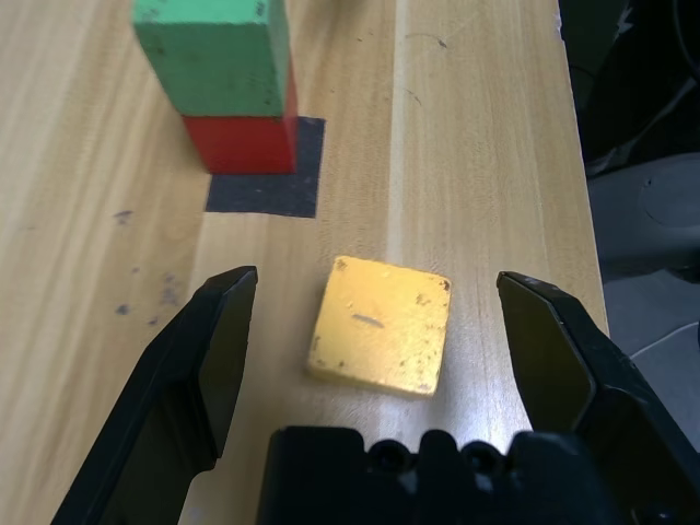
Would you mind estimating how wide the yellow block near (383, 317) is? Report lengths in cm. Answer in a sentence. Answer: The yellow block near (383, 317) measures 3.8 cm across.
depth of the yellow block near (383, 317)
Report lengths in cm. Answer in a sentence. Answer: In camera coordinates, the yellow block near (383, 317) has a depth of 13.2 cm.
